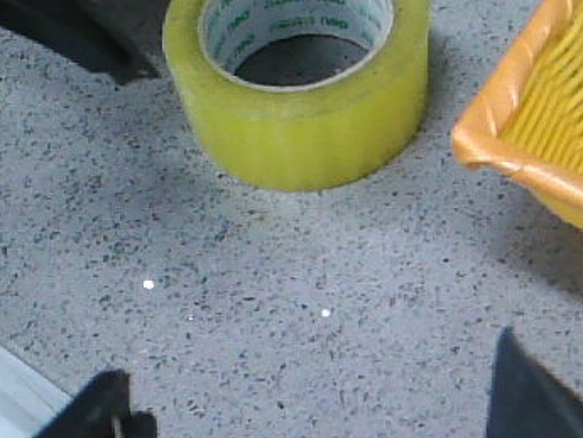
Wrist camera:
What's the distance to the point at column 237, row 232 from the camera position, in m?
0.345 meters
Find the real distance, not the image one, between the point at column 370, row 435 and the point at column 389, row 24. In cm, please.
16.1 centimeters
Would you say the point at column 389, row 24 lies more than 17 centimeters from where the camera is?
yes
